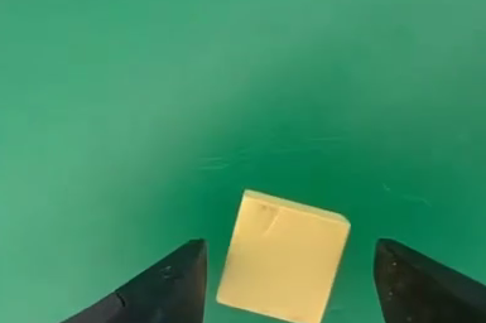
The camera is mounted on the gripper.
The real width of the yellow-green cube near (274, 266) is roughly 3.0 centimeters.
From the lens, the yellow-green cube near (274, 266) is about 11.1 centimeters away.
